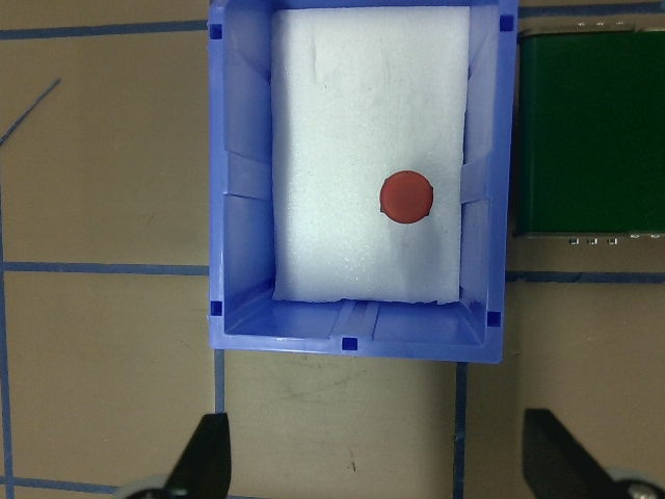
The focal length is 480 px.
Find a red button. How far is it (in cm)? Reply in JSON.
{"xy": [407, 192], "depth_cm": 34.5}
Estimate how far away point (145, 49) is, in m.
0.471
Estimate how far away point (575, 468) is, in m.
0.113
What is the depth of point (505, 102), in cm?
30.7
